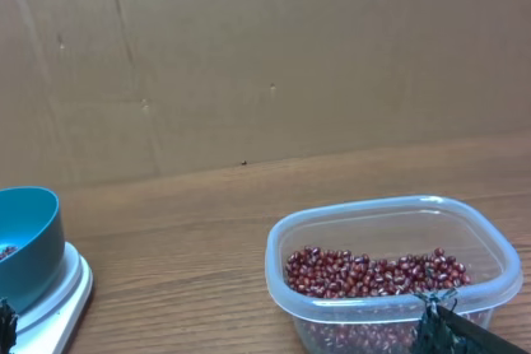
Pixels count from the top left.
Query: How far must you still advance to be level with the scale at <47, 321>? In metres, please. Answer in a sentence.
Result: The approach depth from the fingertips to the scale at <47, 321> is about 0.199 m.
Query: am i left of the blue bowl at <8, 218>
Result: no
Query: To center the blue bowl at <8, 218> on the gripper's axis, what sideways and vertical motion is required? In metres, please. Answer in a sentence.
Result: The alignment correction needed for the blue bowl at <8, 218> in the end effector's frame is 0.226 m to the left and 0.154 m down.
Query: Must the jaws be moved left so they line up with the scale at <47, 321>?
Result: yes
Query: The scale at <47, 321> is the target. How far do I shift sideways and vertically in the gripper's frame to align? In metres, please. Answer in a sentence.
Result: The sideways and vertical offset from the gripper's axis to the scale at <47, 321> is 0.149 m to the left and 0.194 m down.
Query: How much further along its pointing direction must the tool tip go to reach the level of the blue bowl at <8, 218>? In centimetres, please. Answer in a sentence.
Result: Along the tool axis, the blue bowl at <8, 218> sits beyond the tool tip by 30.6 cm.
